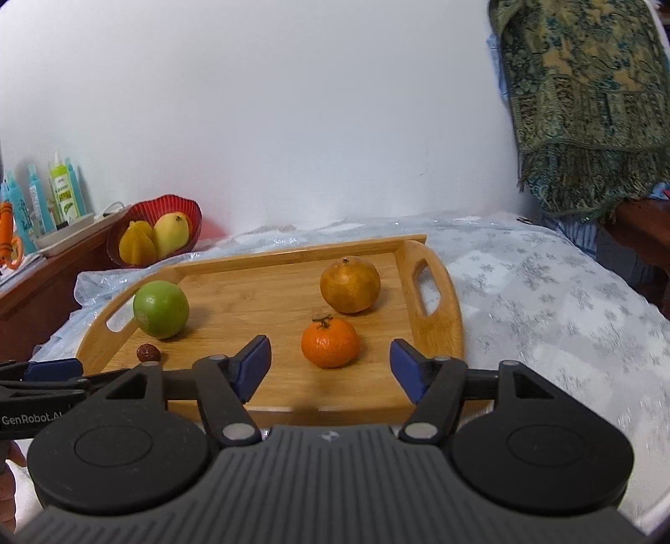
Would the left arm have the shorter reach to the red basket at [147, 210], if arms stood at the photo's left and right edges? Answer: yes
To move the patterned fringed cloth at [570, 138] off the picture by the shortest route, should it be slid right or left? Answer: right
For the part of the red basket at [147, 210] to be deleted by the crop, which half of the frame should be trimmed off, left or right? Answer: left
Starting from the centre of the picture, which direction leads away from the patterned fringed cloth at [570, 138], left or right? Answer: left
